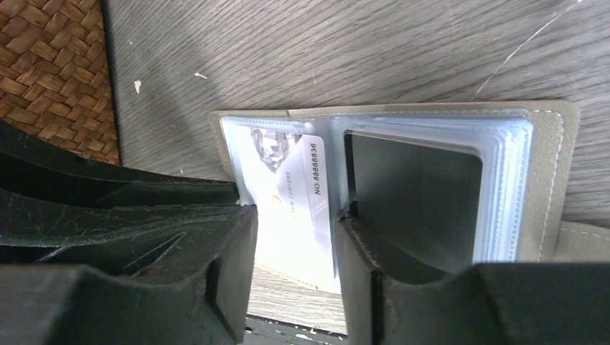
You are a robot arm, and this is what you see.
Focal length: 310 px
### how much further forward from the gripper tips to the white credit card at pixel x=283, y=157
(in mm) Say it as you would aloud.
twenty millimetres

